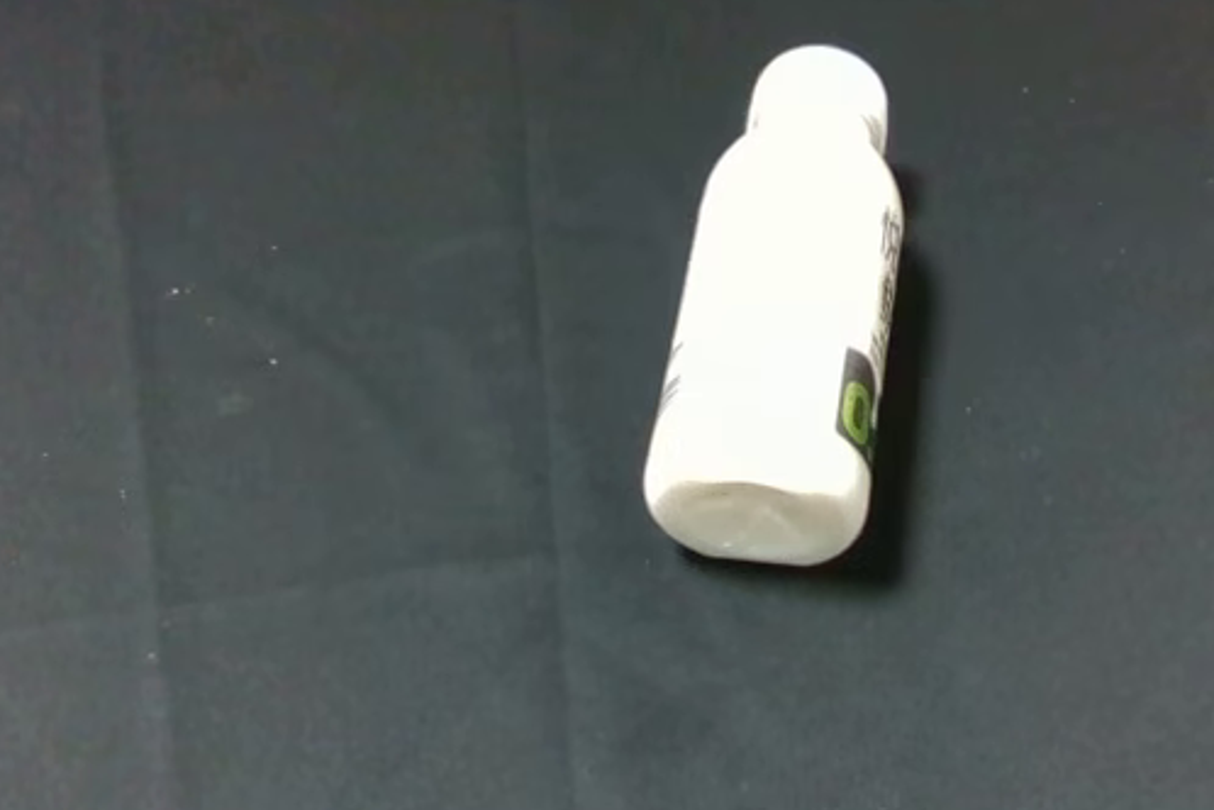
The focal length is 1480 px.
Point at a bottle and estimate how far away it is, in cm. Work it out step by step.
Position in the image: (756, 474)
Edge pixels: (683, 291), (889, 317)
Apparent size = √((889 - 683)² + (317 - 291)²) = 208 px
Actual size ≈ 5.4 cm
Depth = focal length · actual size / apparent size = 1480 · 5.4 / 208 = 38.4 cm
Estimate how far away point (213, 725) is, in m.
0.37
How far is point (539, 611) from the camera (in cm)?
38.4
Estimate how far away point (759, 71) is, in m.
0.48
